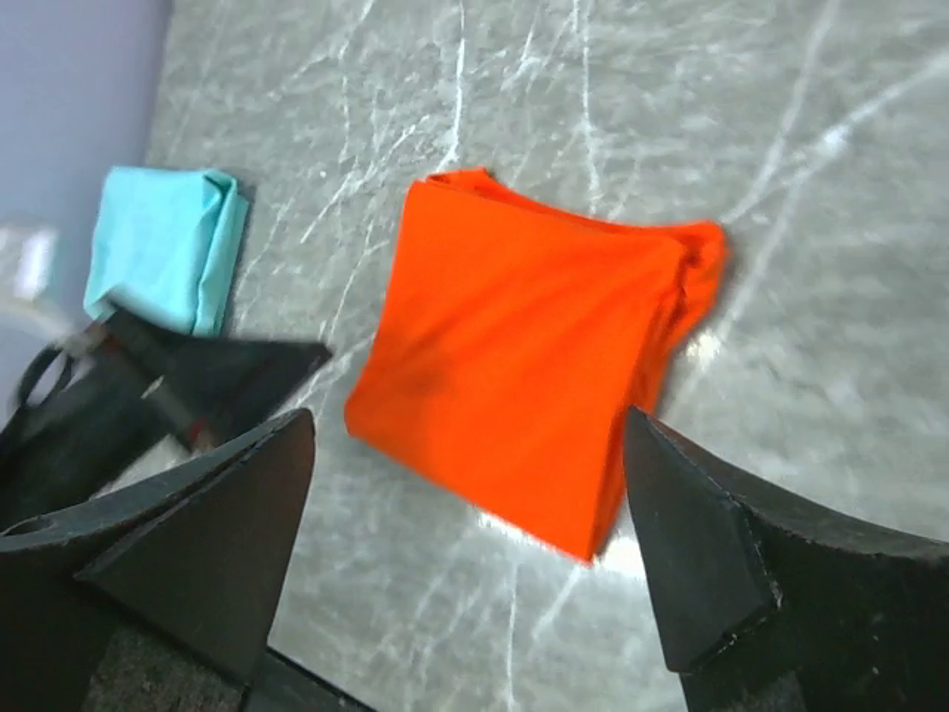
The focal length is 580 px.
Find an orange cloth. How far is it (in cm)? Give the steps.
Position in the image: (536, 319)
Edges: (451, 490), (574, 215)
Apparent size = sqrt((574 - 451)^2 + (490 - 215)^2) = 301 px
True size: about 19.9 cm
Depth = focal length * true size / apparent size = 580 * 19.9 / 301 = 38.3 cm
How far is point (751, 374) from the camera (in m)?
0.333
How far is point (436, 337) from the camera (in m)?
0.428
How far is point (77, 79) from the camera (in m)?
0.684
